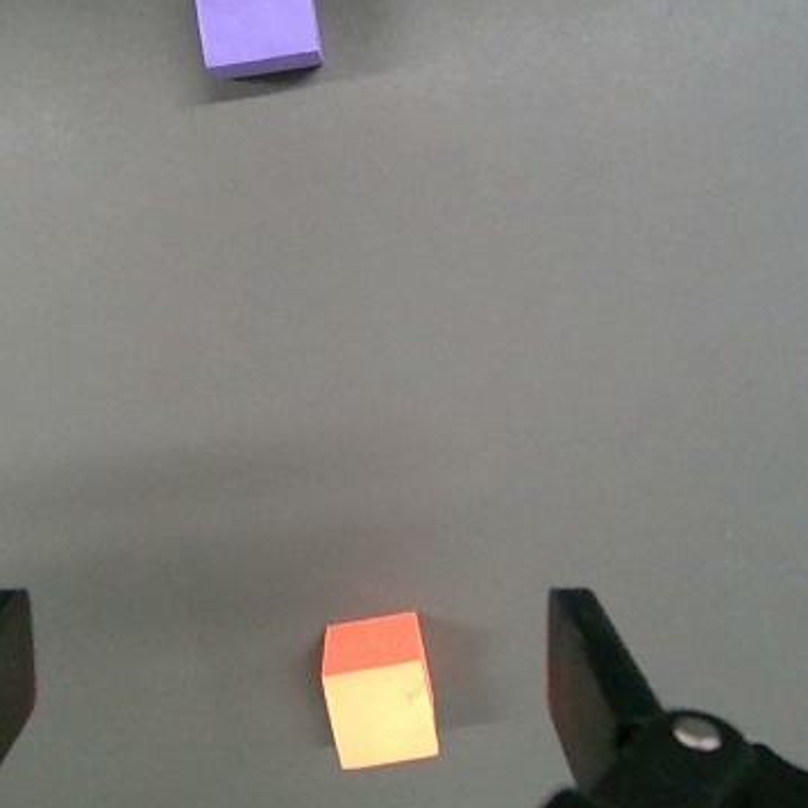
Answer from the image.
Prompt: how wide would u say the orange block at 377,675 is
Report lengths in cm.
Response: The real-world width of the orange block at 377,675 is close to 6.2cm.

